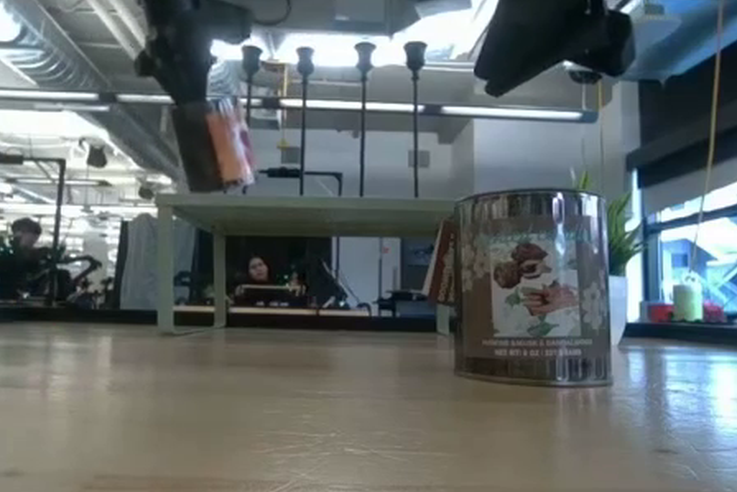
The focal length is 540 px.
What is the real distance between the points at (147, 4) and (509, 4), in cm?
38.3
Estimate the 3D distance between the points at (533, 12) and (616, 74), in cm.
11.6
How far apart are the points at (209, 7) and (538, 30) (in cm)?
37.0
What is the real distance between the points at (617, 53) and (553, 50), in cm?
5.9
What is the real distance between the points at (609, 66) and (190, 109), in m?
0.398
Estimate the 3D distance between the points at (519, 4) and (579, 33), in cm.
4.7
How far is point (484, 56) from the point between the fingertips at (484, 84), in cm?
1.9
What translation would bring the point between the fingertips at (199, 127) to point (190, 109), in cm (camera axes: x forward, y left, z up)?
-1.8, 0.6, 1.5
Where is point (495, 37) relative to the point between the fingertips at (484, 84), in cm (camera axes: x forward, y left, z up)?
-1.8, -0.2, 2.3
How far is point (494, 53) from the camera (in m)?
0.317
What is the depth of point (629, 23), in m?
0.351
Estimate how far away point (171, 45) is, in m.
0.501
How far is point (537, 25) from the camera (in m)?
0.304
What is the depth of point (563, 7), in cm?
30.0
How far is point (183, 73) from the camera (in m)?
0.562
